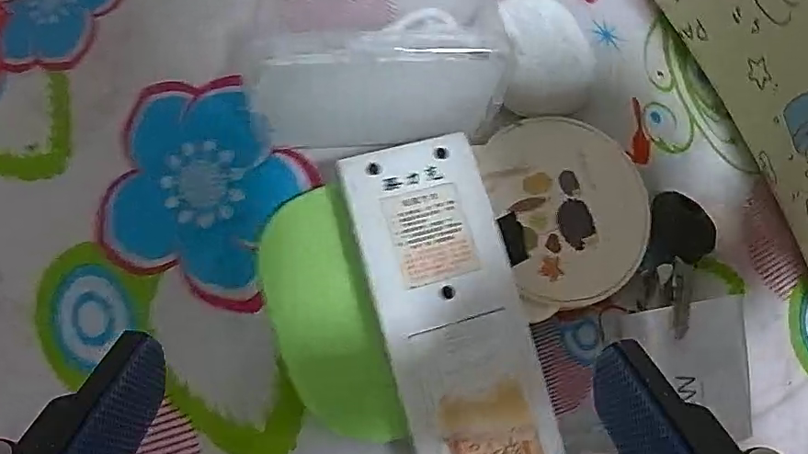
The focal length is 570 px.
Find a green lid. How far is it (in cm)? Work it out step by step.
Location: (321, 329)
Edge pixels: (288, 201), (354, 437)
Span in pixels = √((354 - 288)² + (437 - 201)²) = 245 px
Real span ≈ 8.5 cm
Distance = focal length · real span / span in pixels = 570 · 8.5 / 245 = 19.8 cm
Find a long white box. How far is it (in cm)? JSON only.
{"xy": [445, 329], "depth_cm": 16.5}
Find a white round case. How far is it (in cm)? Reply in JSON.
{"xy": [546, 67], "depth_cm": 20.9}
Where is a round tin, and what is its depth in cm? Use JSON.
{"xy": [564, 223], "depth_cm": 19.8}
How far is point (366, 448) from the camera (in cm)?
17.8
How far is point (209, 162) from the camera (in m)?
0.208
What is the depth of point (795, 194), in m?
0.196
